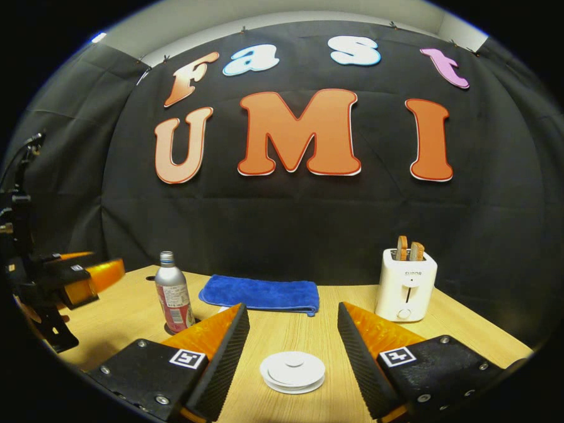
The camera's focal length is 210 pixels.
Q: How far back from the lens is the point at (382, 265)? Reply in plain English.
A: The estimated depth of the point at (382, 265) from the camera is 420 mm.
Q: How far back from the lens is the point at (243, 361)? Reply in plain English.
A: The estimated depth of the point at (243, 361) from the camera is 247 mm.
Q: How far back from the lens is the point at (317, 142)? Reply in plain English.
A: The estimated depth of the point at (317, 142) from the camera is 538 mm.
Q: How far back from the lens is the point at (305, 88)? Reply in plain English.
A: The estimated depth of the point at (305, 88) from the camera is 522 mm.
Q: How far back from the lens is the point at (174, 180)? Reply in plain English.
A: The estimated depth of the point at (174, 180) from the camera is 669 mm.
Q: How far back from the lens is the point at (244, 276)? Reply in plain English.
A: The estimated depth of the point at (244, 276) from the camera is 649 mm.
